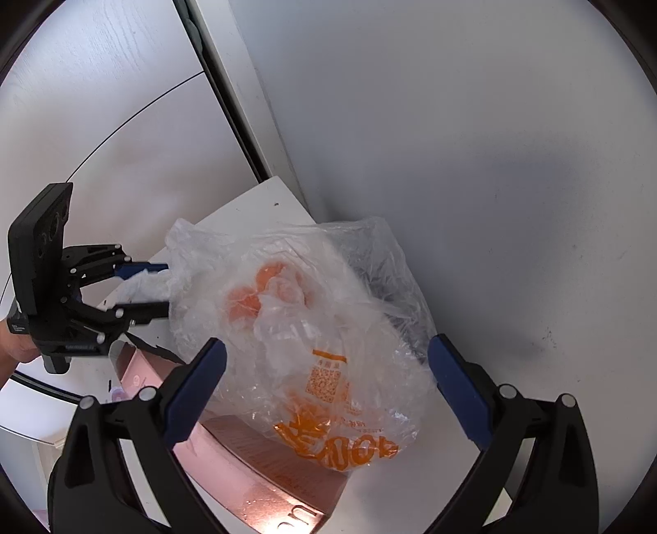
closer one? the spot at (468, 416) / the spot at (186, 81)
the spot at (468, 416)
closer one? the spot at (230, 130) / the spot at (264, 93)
the spot at (264, 93)
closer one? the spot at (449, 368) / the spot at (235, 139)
the spot at (449, 368)
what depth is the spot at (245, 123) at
30.4 centimeters
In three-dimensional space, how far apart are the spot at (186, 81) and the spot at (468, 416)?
41.9 centimeters
